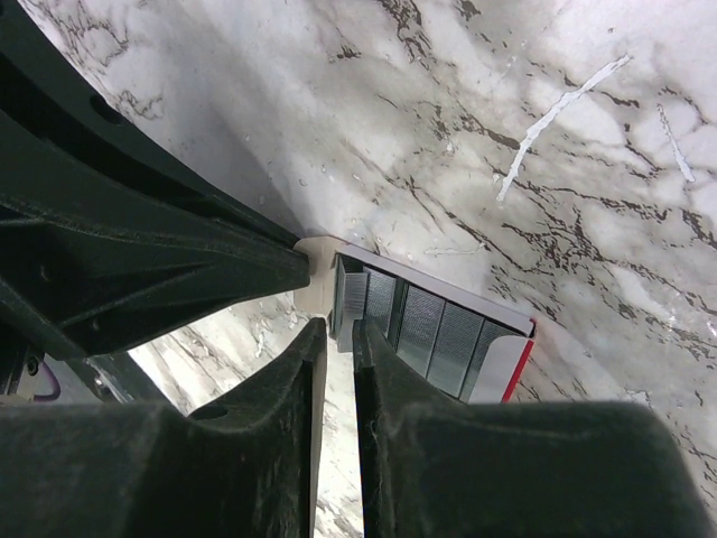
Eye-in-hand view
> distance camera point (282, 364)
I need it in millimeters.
101
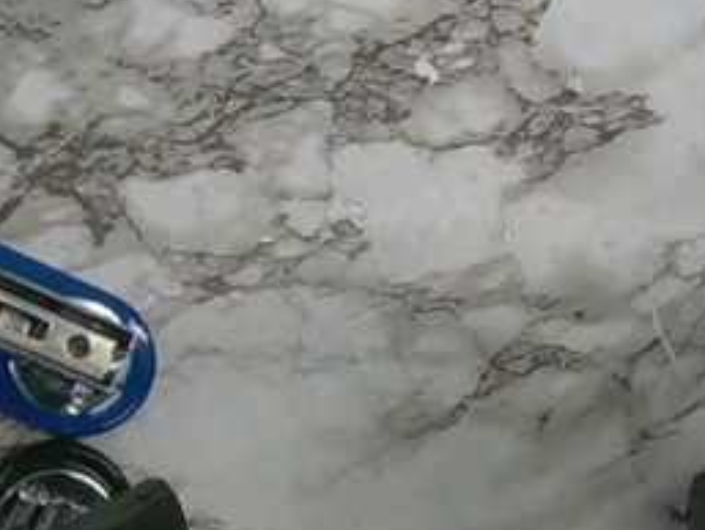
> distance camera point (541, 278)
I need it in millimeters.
337
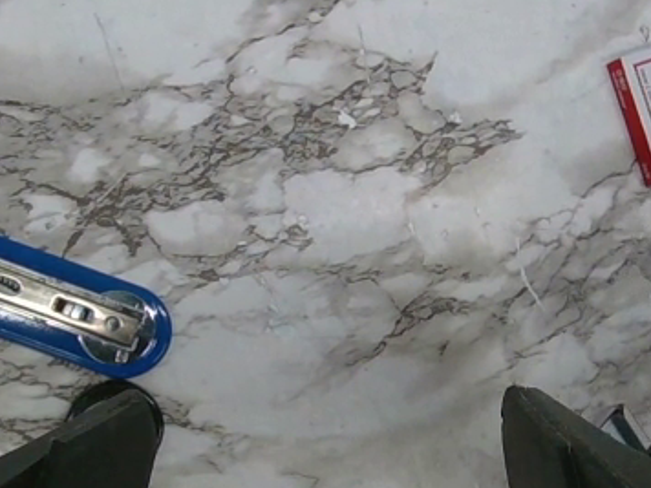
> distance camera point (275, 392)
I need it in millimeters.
300
